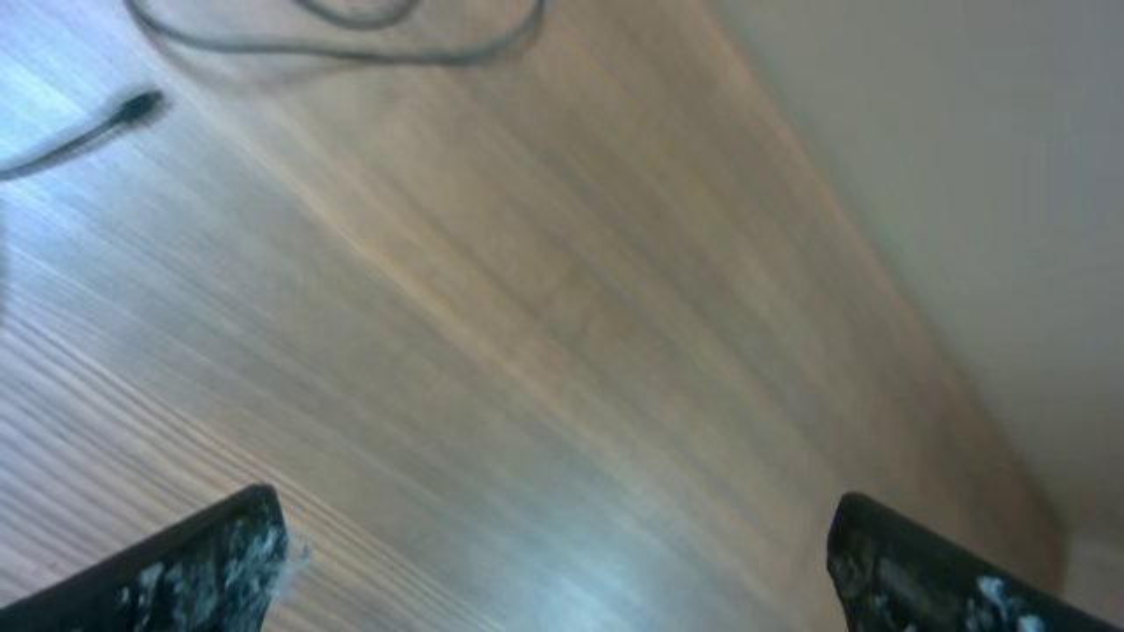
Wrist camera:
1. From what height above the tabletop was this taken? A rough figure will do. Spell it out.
fourteen inches
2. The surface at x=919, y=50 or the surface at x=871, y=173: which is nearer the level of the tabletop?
the surface at x=871, y=173
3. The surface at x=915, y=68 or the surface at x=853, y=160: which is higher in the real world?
the surface at x=915, y=68
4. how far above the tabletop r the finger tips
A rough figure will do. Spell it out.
eleven inches
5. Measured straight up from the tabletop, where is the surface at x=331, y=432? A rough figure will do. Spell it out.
zero inches
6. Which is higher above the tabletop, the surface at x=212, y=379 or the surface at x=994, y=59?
the surface at x=994, y=59
